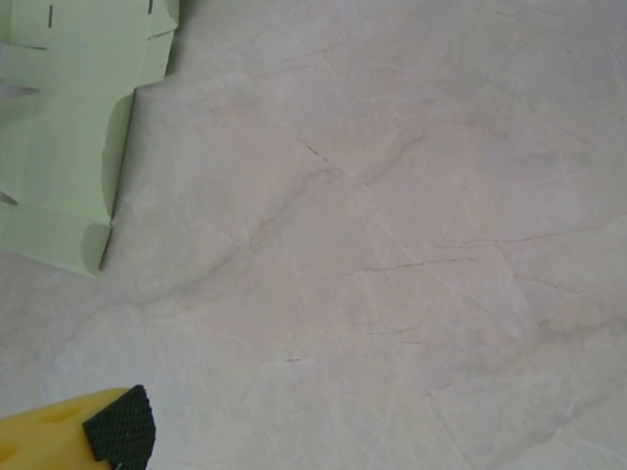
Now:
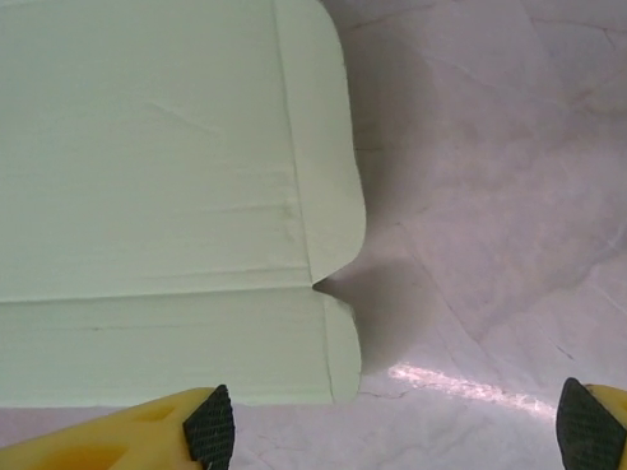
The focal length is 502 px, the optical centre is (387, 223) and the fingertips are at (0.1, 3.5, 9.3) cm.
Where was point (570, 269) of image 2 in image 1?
[543, 429]
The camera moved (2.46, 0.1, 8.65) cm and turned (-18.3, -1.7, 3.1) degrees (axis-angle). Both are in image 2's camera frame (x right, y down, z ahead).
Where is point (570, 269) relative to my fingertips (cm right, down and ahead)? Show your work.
In image 1: (543, 429)
Lens distortion: small, but the point shifts too little to triangulate reliably
Estimated depth ≈ 12.9 cm
Right of the camera = (x - centre x) × depth / focal length = (570 - 387) × 12.9 / 502 = 4.7 cm
Down from the camera = (y - centre y) × depth / focal length = (269 - 223) × 12.9 / 502 = 1.2 cm
Offset = (right, down, depth) - fingertips = (4.7, 1.2, 12.9) - (0.1, 3.5, 9.3) = (4.6, -2.3, 3.6) cm
Would closing now pinch that exact spot? no
